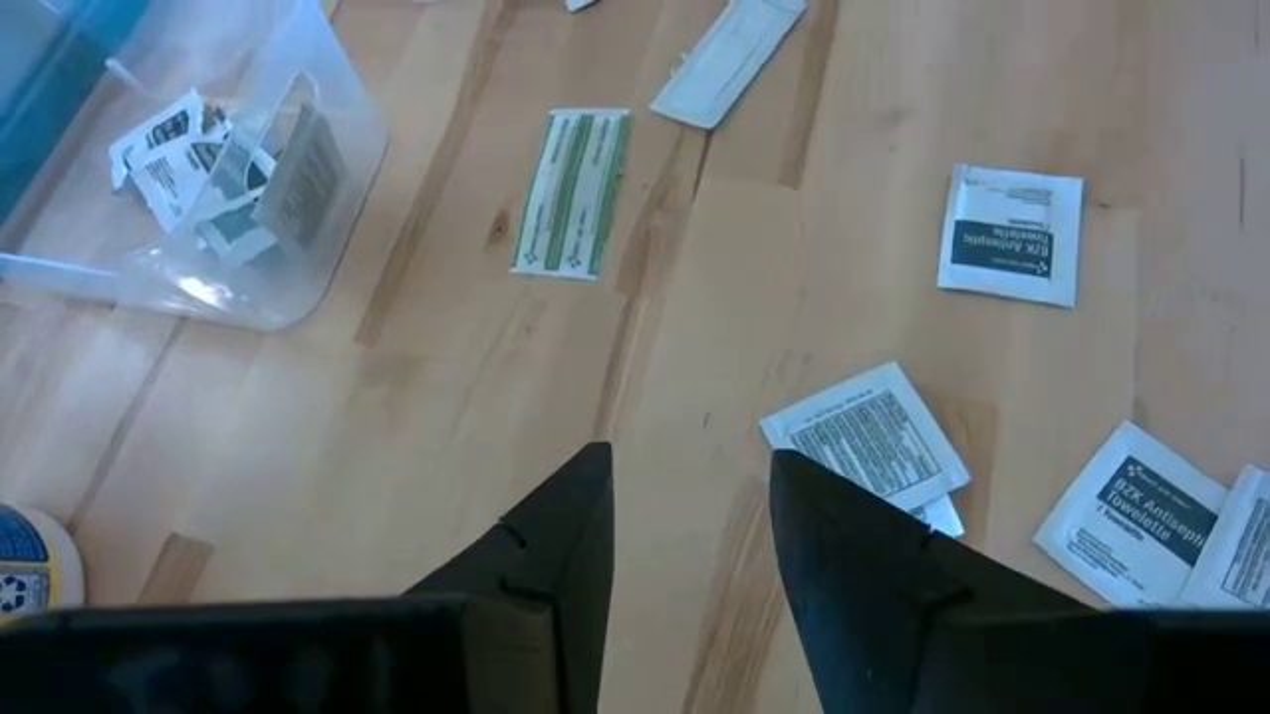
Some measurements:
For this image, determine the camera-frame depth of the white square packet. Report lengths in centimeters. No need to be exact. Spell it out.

twenty-three centimetres

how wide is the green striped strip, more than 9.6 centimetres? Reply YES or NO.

NO

